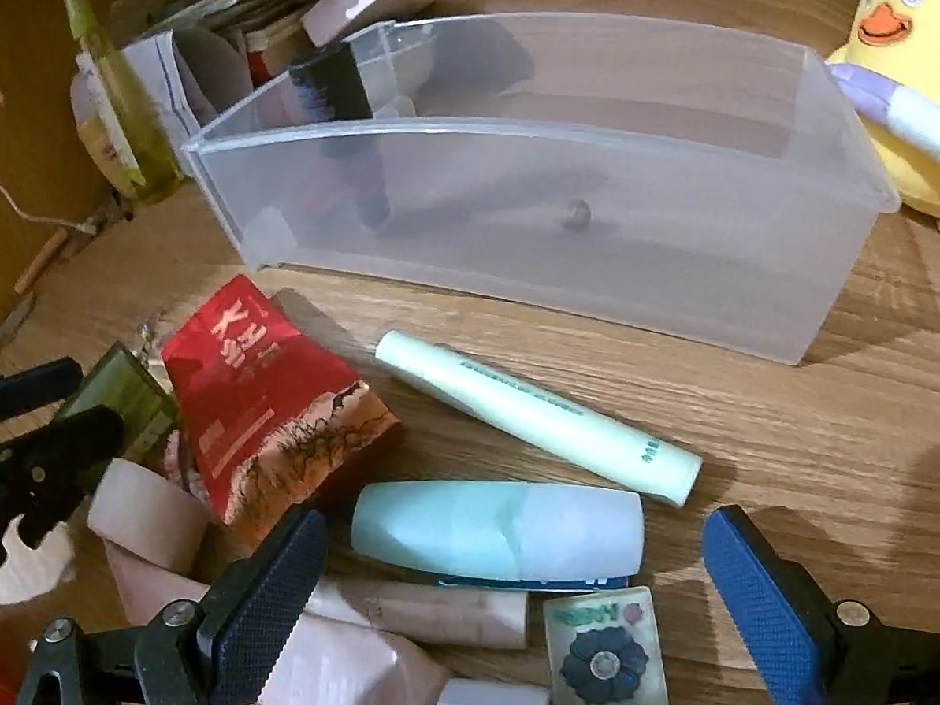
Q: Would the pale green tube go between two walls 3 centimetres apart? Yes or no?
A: yes
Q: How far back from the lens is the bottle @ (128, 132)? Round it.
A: approx. 26 centimetres
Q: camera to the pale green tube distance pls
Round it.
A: approx. 12 centimetres
